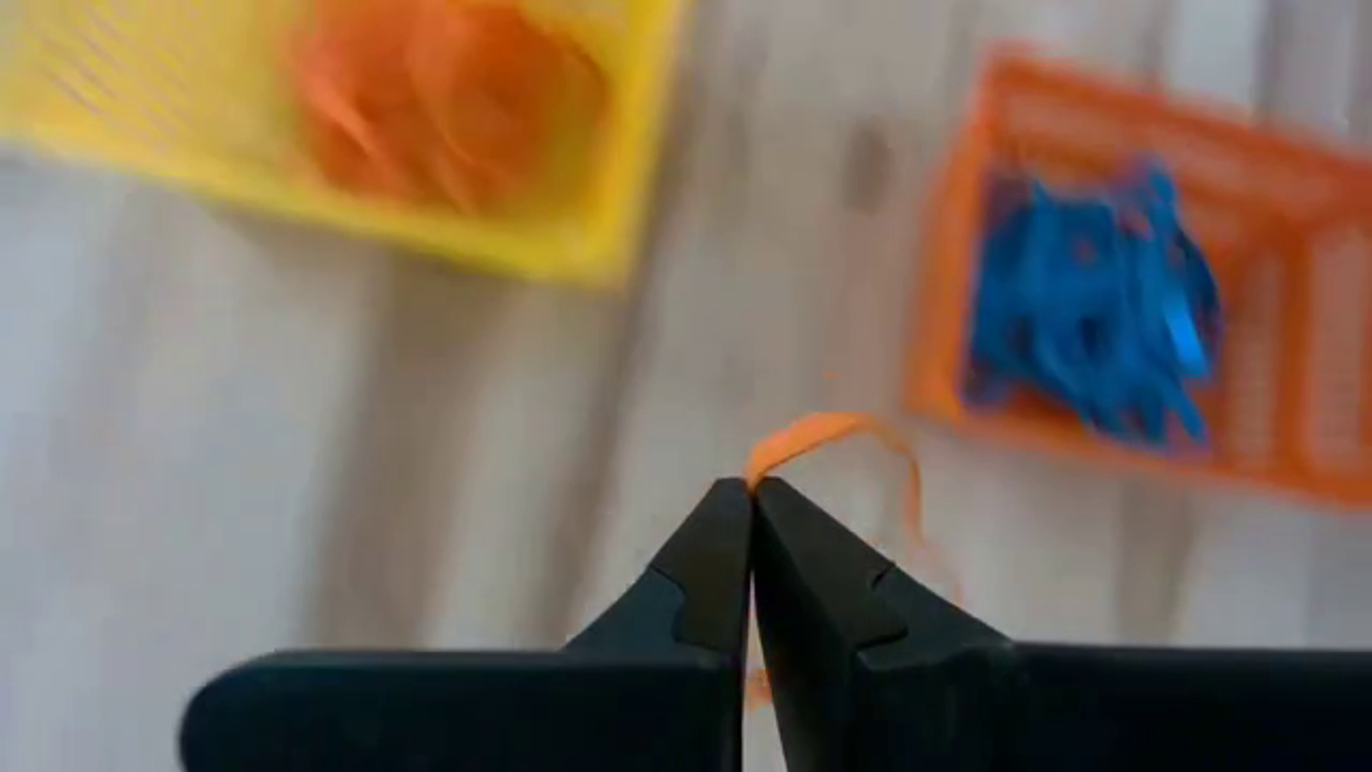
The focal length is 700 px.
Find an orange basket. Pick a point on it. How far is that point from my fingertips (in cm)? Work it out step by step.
Where the fingertips would meet: pixel (755, 513), depth ≈ 11.0 cm
Orange basket: pixel (1064, 125), depth ≈ 21.9 cm
Ahead = object depth - fingertip depth = 21.9 - 11.0 = 10.9 cm
Right of the fingertips ≈ 10.9 cm
Down from the fingertips ≈ -10.4 cm
Straight-line distance = √(ahead² + right² + down²) = √(10.9² + 10.9² + (-10.4)²) = 18.6 cm
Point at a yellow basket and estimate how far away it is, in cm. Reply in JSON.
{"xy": [144, 93], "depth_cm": 19.4}
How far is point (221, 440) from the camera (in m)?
0.20
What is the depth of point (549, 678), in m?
0.04
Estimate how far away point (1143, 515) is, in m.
0.25
